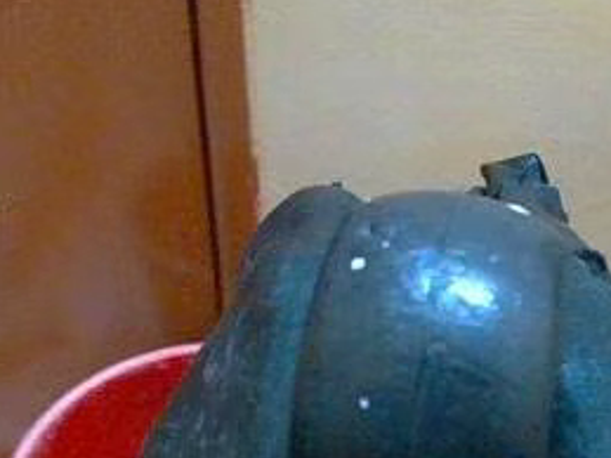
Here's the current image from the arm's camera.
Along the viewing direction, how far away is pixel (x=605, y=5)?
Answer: Approx. 62 cm
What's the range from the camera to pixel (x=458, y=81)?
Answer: Approx. 66 cm
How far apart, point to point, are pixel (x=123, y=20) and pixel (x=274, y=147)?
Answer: Approx. 15 cm
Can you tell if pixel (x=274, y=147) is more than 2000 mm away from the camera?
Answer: No
